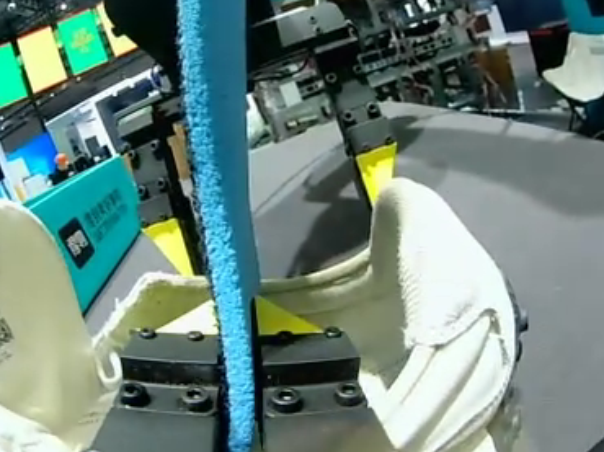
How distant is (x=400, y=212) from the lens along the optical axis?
0.105 m

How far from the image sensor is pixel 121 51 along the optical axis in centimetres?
549.8

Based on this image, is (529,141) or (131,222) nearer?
(529,141)

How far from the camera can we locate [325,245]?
329mm

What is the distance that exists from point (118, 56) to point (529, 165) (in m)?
7.204

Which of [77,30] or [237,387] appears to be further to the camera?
[77,30]

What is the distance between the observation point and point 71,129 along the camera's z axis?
5413mm

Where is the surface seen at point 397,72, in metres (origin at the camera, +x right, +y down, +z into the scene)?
(0.678, -1.011, 2.128)

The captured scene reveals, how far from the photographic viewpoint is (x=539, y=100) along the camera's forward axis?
2363mm

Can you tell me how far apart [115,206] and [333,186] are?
1.140 feet

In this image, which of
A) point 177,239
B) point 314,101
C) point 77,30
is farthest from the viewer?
point 77,30

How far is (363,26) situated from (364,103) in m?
2.399

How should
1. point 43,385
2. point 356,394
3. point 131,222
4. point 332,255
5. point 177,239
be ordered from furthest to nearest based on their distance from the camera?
point 131,222 → point 332,255 → point 177,239 → point 43,385 → point 356,394

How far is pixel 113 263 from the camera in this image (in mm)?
447

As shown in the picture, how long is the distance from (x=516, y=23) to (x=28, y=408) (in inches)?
237.69

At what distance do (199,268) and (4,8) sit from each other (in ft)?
25.341

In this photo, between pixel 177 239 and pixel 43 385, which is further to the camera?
pixel 177 239

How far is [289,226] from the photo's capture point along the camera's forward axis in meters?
0.397

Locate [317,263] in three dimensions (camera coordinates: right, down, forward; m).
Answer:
(0.014, 0.033, 0.306)

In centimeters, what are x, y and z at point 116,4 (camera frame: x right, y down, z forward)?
(-7.2, -8.7, 10.2)

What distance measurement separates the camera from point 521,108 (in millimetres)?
2383

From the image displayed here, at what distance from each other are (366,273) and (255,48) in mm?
112

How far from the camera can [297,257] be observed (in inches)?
12.92
